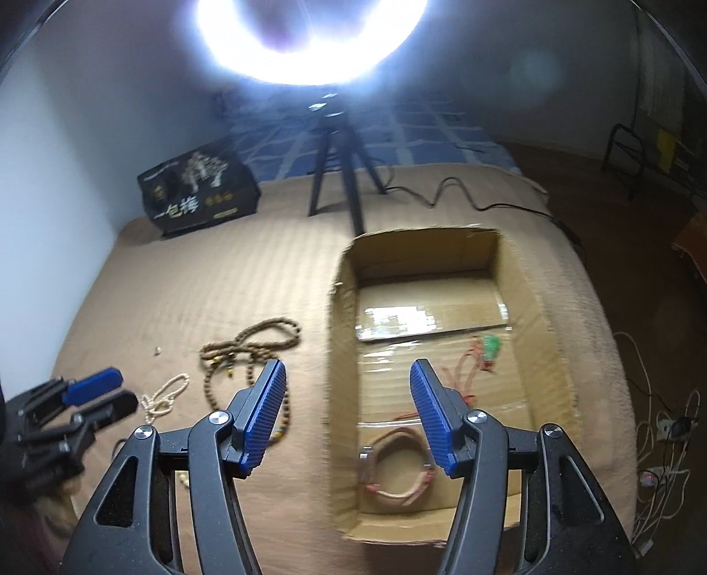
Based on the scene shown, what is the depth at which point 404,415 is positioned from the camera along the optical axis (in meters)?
0.210

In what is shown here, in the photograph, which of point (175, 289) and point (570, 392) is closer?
point (570, 392)

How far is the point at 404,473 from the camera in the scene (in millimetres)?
177

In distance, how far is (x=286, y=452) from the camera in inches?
8.15

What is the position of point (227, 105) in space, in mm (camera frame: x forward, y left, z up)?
(824, 484, 762)

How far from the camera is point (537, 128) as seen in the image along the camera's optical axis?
1114 millimetres

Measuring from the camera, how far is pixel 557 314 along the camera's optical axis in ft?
0.783

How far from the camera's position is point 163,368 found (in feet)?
0.922

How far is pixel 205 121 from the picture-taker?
2.710 ft

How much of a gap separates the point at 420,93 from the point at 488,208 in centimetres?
100.8

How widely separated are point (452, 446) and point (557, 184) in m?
1.423

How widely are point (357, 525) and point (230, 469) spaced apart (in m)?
0.146

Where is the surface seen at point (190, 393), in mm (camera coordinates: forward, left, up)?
(255, 177, -112)

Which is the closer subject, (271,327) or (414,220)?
(271,327)

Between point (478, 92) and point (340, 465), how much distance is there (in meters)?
1.680

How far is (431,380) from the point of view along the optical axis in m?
0.099

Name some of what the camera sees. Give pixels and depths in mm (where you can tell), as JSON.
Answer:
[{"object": "pale bead chain", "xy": [166, 398]}, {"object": "cardboard box", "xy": [340, 310], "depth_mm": 236}, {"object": "pink bracelet", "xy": [398, 469]}, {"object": "green pendant", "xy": [491, 345], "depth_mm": 231}, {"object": "black tripod", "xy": [349, 180], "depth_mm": 324}, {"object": "long brown bead necklace", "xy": [251, 353]}]

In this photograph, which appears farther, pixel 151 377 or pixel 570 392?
pixel 151 377
